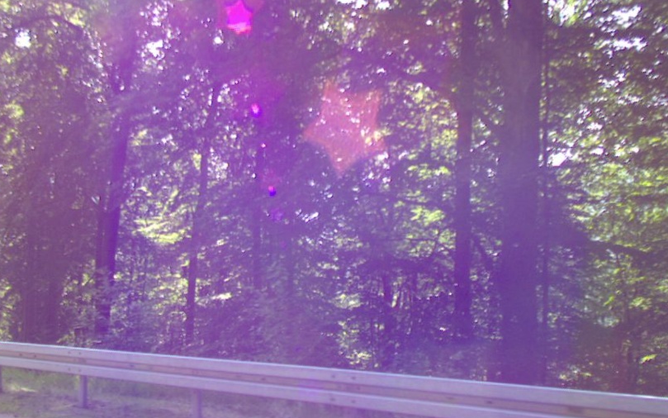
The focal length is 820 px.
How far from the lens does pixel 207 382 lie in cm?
791

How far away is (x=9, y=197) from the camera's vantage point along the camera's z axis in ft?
95.4

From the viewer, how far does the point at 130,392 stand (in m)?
11.2

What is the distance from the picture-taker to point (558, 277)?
78.5 ft

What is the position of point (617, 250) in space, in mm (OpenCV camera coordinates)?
(5268, 778, 15731)

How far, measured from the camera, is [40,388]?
11.4 meters

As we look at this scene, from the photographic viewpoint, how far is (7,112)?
93.1ft

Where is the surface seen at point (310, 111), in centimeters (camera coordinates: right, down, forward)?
(-57, -228, 2001)

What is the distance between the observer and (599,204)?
78.9ft

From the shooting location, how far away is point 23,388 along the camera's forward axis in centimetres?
1122

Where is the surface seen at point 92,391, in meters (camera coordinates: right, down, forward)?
(-3.45, 2.54, 11.46)

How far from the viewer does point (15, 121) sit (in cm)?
3071
